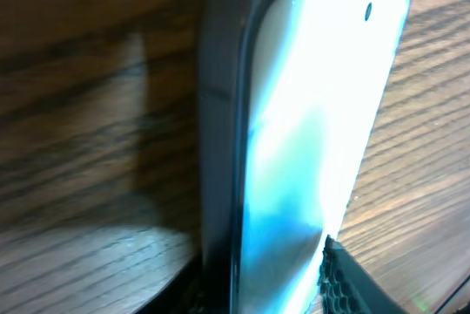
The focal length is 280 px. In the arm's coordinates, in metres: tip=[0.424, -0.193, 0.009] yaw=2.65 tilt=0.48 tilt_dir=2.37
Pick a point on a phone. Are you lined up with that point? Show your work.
Phone: pixel (297, 55)
Where the gripper would land: (253, 243)
Error right in the picture: about 0.014 m
Error up in the picture: about 0.062 m
Picture right, in the arm's axes = (cos(yaw), sin(yaw)) = (cos(2.65), sin(2.65)) = (-0.882, 0.472)
Picture up, in the arm's axes = (-sin(yaw), cos(yaw)) = (-0.472, -0.882)
Move = error right * picture right + error up * picture up = 0.014 * (-0.882, 0.472) + 0.062 * (-0.472, -0.882) = (-0.042, -0.048) m
Goal = tip + move = (0.424, -0.193) + (-0.042, -0.048) = (0.382, -0.241) m
Distance to move = sqrt((-0.042)^2 + (-0.048)^2) = 0.064 m
Lined up (within 0.02 m)? 0.064 >= 0.02, so no
